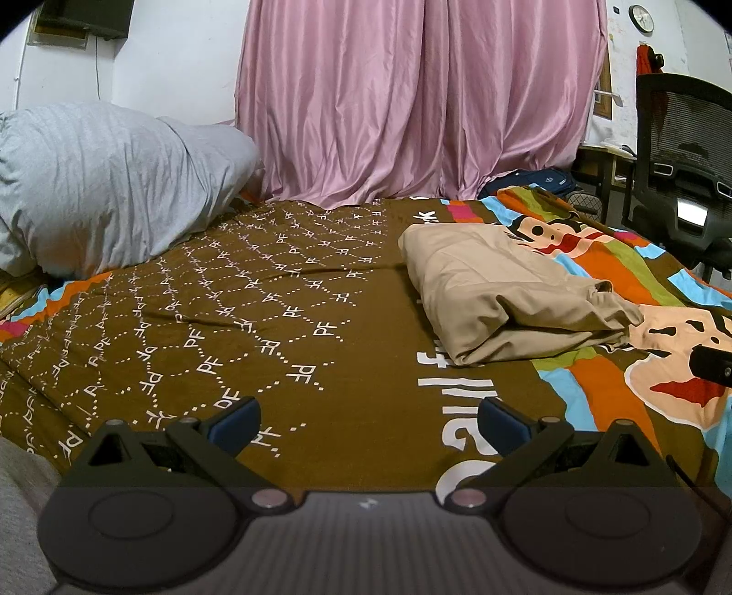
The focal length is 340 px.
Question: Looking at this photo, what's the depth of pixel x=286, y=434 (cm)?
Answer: 24.3

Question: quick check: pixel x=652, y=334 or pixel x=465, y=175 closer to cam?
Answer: pixel x=652, y=334

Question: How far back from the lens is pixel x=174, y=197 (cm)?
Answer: 76.6

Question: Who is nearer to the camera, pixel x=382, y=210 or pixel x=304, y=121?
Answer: pixel x=382, y=210

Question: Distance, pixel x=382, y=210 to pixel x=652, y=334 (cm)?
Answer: 84.6

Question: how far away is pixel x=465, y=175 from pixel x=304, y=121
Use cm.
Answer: 72.1

